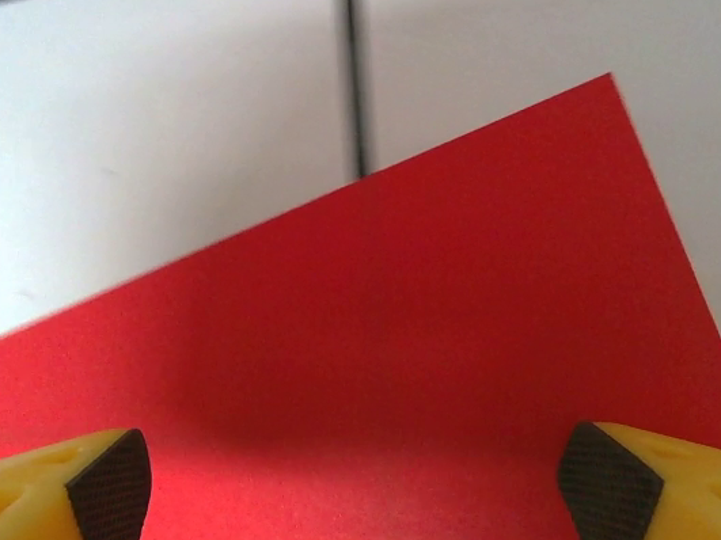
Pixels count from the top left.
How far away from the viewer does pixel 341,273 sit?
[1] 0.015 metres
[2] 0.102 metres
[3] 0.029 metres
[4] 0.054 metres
[2] 0.102 metres
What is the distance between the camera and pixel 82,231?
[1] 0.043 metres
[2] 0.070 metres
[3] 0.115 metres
[3] 0.115 metres
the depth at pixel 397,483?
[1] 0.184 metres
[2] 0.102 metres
[2] 0.102 metres
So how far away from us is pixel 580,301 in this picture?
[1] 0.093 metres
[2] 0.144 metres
[1] 0.093 metres
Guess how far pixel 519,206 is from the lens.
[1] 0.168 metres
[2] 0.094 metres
[2] 0.094 metres
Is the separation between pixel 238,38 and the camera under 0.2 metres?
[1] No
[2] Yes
[2] Yes
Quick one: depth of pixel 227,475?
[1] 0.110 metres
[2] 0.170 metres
[1] 0.110 metres
